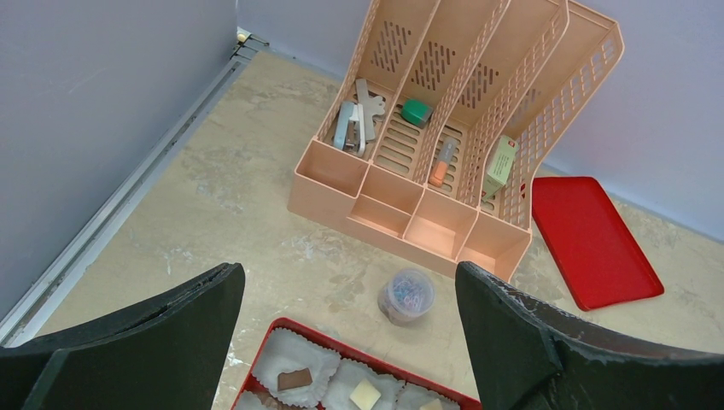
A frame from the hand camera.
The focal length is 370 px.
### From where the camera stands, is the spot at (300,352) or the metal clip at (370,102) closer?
The spot at (300,352).

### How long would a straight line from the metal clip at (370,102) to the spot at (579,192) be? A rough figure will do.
44 centimeters.

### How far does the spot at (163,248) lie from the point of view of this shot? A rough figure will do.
44 centimeters.

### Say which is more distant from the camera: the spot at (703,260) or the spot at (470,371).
The spot at (703,260).

